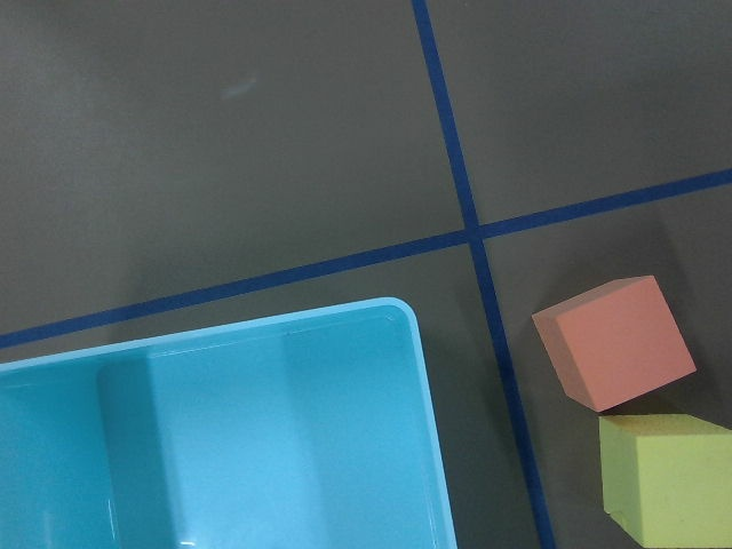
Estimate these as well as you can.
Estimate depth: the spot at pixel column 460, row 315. 0.382 meters
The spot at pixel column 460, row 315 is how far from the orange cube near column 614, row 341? 0.104 meters
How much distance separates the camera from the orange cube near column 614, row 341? 0.319 meters
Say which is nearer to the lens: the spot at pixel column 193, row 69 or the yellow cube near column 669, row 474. The yellow cube near column 669, row 474
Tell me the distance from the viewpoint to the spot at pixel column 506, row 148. 0.385 meters
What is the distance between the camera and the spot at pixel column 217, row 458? 0.383 meters
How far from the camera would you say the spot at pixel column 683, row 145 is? 0.378 meters
